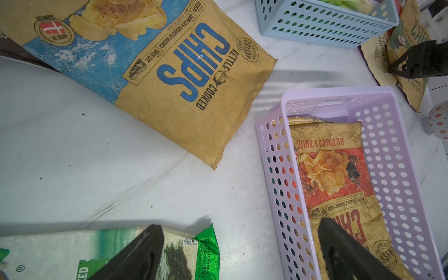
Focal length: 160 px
- required lateral move for the blue-label CHIPS bag at x=184, y=73: left
- range to the red-label CHIPS bag at x=335, y=170: 27.1 centimeters
- hand lateral shift for the red-label CHIPS bag at x=335, y=170: right: 17.8 centimeters
- Aim at the blue-label CHIPS bag at x=184, y=73 image vertical direction: up
- range to the lilac basket at x=339, y=93 from gripper tips: 22.0 centimeters
